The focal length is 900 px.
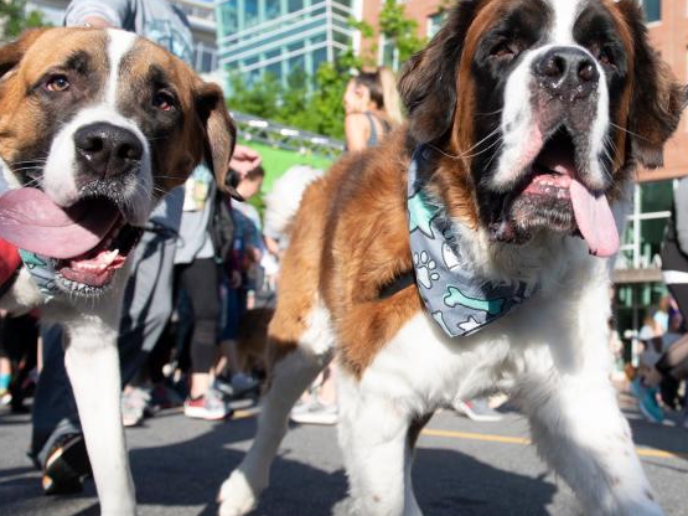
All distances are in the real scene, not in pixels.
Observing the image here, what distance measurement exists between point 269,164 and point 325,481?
444 inches

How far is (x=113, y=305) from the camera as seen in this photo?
261 cm

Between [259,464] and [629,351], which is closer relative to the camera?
[259,464]

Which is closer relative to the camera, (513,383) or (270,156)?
(513,383)

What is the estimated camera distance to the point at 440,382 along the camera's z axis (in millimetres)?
2347

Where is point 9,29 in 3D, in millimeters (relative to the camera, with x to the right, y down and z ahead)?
(-10005, -6883, 27781)

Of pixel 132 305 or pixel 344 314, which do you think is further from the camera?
pixel 132 305

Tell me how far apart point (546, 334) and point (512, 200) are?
38 cm

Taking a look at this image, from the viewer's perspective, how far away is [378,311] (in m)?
2.44

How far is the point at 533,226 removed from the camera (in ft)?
7.20

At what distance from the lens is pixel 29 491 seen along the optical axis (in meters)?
3.79

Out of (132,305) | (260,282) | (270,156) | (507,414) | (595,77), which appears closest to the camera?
(595,77)

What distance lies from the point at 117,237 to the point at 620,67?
4.74ft

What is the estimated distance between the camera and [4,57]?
8.39 feet

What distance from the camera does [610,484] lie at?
7.06ft

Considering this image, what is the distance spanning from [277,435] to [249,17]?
3900cm

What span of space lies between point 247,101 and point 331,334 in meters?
29.3

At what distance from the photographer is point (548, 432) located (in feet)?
7.79

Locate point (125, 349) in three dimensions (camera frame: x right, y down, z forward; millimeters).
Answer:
(-958, 399, 4109)

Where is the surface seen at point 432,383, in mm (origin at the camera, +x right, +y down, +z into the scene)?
(229, 325, 2343)

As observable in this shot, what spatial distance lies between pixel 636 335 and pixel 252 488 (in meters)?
18.6

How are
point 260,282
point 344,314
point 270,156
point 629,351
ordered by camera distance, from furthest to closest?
1. point 629,351
2. point 270,156
3. point 260,282
4. point 344,314

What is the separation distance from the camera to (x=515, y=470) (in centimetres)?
463
